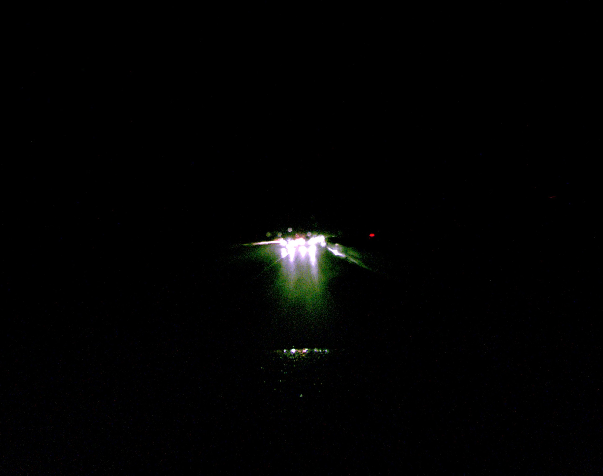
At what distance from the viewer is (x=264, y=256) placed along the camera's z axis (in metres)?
20.3

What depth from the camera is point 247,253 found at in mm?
25052

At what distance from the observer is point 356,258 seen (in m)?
13.1

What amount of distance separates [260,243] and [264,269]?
43.2 meters

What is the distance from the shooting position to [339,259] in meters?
15.0

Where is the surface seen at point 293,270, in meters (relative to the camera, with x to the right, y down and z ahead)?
(-0.48, 1.57, 11.03)

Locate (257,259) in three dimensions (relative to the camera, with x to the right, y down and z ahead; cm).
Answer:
(-368, 155, 1741)

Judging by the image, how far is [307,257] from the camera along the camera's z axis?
17578 mm

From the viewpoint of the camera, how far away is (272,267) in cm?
1218

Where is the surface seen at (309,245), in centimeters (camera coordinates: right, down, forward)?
(129, 102, 4356)

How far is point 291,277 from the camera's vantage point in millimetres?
9097

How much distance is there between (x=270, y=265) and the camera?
13.4m

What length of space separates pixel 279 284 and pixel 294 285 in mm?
587

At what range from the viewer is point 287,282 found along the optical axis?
8037 mm
